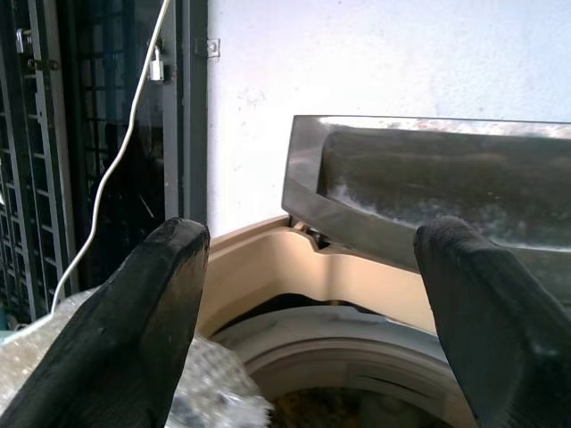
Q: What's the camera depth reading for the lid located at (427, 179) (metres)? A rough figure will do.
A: Roughly 0.42 meters.
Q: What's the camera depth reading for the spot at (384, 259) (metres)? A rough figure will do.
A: Roughly 0.44 meters.
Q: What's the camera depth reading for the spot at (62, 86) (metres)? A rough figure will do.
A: Roughly 1.26 meters.
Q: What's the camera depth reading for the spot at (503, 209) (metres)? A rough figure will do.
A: Roughly 0.37 meters.
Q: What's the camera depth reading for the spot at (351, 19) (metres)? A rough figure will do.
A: Roughly 0.62 meters.
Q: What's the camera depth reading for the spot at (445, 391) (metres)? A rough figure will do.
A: Roughly 0.43 meters.
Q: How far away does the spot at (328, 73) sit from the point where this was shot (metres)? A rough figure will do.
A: Roughly 0.66 meters from the viewpoint.
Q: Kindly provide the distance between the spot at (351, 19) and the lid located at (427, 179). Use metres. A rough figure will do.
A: About 0.36 meters apart.
